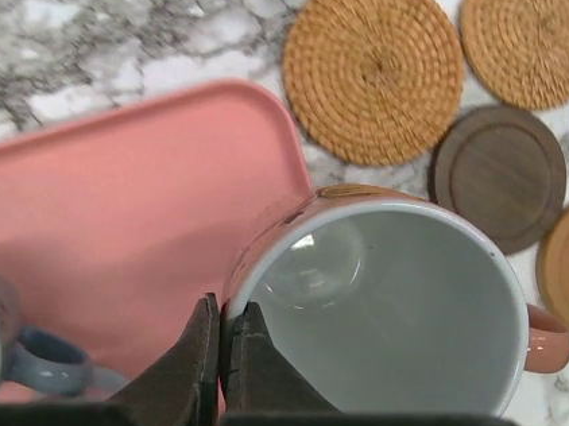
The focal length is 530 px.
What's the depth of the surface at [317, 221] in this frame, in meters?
0.126 meters.
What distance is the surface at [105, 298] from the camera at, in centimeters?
27.2 centimeters.
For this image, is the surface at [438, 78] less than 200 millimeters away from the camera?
No.
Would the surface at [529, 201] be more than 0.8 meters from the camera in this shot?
No.
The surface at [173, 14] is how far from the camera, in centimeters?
28.3 centimeters.
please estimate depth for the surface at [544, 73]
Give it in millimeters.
329 millimeters.
